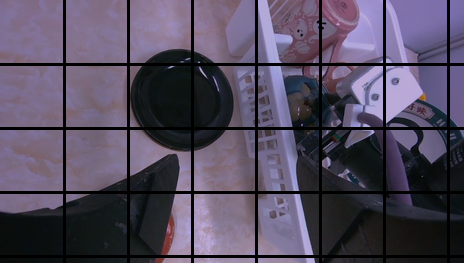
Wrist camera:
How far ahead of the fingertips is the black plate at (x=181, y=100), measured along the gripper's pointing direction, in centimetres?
18.5 cm.
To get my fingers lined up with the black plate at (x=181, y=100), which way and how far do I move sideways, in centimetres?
Left 8.2 cm.
